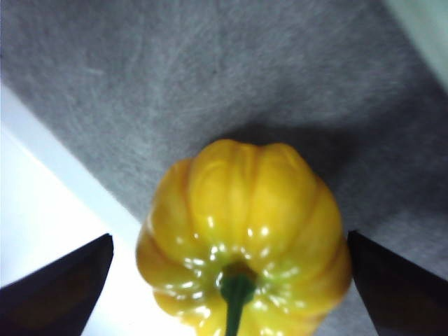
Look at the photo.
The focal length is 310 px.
Prompt: How far do the arm's fingertips sit from the yellow-orange pumpkin located at (244,231)? A rough figure will do.
Response: 3 centimetres

